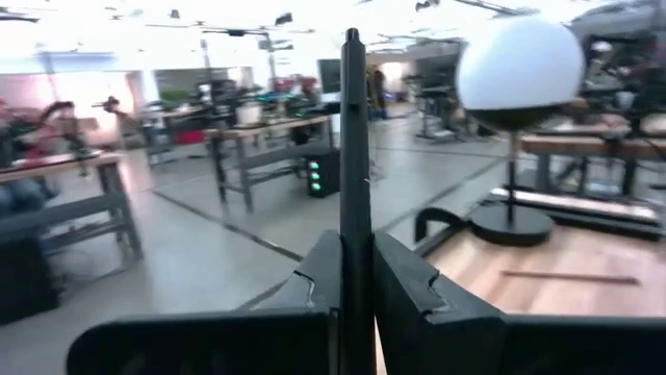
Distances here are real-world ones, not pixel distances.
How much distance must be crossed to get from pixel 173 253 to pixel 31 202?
3.563 feet

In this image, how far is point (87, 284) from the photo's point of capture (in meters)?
2.470

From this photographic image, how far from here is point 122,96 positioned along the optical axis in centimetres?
479.3

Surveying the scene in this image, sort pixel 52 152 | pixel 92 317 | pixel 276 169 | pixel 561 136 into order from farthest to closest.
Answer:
pixel 276 169
pixel 52 152
pixel 92 317
pixel 561 136

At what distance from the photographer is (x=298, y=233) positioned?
9.869 ft

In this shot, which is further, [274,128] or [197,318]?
[274,128]

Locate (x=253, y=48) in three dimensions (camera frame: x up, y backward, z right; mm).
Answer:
(2210, -5226, -1276)

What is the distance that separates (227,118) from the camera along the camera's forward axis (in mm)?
3882

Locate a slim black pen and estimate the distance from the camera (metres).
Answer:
(354,156), 0.108 metres

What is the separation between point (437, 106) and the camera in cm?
572.7

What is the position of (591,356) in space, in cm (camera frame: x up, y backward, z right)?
(-1.8, -3.6, 2.8)

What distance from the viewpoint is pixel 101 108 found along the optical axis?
4641mm

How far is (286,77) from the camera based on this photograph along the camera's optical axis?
17.399 ft

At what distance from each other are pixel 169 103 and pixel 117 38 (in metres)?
1.061

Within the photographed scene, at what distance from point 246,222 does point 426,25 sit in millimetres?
4191

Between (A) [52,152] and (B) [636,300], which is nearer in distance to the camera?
(B) [636,300]

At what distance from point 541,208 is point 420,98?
526.4 centimetres

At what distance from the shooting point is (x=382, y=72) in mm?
5642
